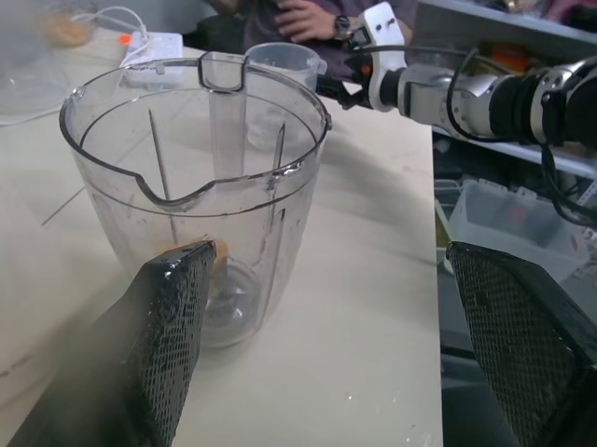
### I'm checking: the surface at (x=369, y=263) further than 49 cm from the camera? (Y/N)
N

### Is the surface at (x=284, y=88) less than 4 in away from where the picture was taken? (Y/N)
N

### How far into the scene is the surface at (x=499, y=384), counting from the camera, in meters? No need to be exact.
I'd estimate 0.07 m.

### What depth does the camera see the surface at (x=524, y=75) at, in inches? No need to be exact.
That's 13 in.

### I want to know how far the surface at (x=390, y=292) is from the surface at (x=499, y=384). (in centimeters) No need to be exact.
Around 27 cm.

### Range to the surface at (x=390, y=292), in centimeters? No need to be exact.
Looks like 34 cm.

